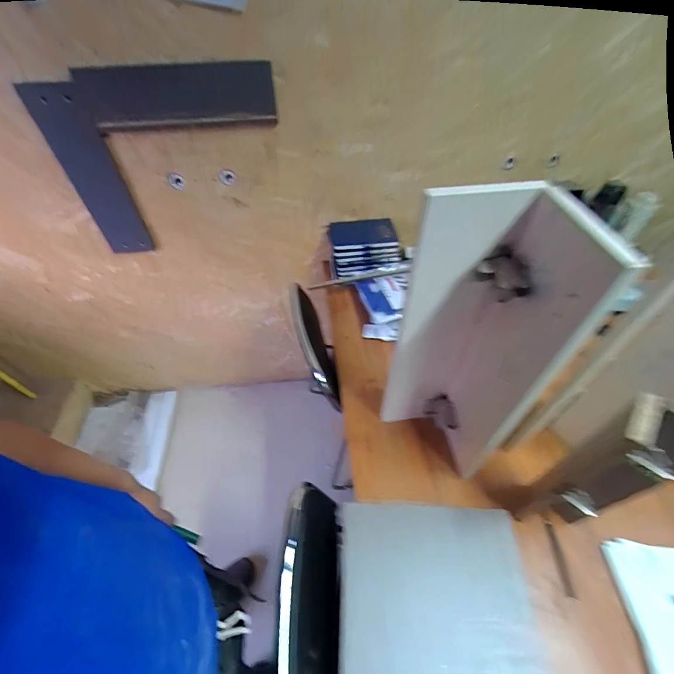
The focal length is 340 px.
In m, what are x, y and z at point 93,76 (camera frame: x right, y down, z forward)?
(-0.490, -0.525, 0.686)

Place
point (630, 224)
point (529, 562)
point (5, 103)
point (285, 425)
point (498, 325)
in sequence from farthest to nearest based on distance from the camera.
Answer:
point (285, 425)
point (630, 224)
point (5, 103)
point (529, 562)
point (498, 325)

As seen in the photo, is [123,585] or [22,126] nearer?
[123,585]

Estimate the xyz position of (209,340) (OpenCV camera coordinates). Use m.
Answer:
(-0.527, 0.013, 1.404)

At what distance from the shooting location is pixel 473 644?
566 mm

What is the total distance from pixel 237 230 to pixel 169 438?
1.12 meters

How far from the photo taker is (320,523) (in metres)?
0.72

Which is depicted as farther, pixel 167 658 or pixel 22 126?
pixel 22 126

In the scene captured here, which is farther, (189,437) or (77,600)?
(189,437)

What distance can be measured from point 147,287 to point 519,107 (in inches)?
50.52

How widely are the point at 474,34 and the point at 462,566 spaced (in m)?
1.26

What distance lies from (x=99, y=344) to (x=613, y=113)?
1.92 meters

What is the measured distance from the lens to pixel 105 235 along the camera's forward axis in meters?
0.99

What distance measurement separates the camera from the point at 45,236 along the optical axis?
97.5 centimetres

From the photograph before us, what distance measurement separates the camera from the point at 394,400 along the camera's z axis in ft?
2.51

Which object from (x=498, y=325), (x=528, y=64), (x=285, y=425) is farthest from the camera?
(x=285, y=425)

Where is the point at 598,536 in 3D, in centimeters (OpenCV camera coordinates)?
(51.0, 39.0, 66.4)

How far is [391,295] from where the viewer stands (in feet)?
3.24

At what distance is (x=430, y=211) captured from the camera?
0.43 meters

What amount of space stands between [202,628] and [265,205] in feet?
3.24

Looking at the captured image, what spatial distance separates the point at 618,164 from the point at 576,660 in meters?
1.36

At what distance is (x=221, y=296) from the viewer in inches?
48.76

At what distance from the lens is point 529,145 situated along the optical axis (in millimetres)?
1068
